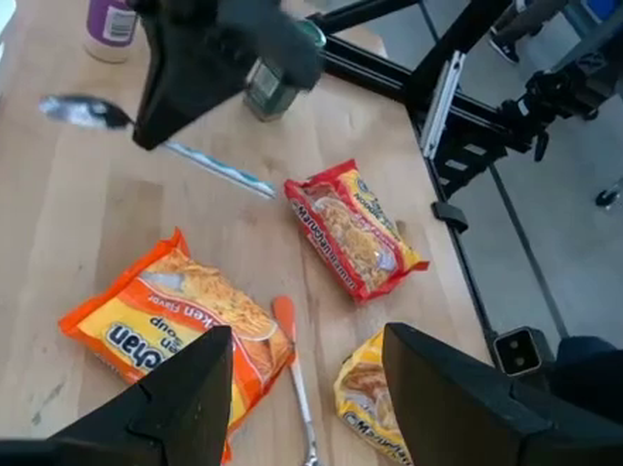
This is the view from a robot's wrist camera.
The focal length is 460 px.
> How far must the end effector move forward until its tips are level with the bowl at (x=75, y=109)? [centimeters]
18.1 cm
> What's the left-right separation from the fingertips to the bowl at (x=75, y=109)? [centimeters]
11.9 cm to the left
